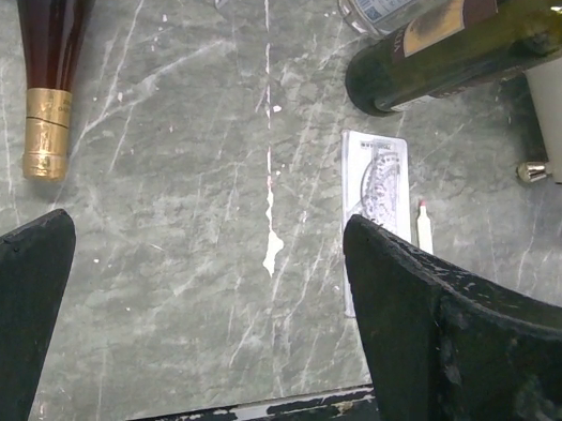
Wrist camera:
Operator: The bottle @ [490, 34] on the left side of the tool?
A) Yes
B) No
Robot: B
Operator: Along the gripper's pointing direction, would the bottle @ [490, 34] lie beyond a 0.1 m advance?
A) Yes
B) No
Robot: A
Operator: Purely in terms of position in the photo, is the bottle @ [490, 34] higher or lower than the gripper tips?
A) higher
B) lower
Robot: A
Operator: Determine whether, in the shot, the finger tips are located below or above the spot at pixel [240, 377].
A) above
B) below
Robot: A
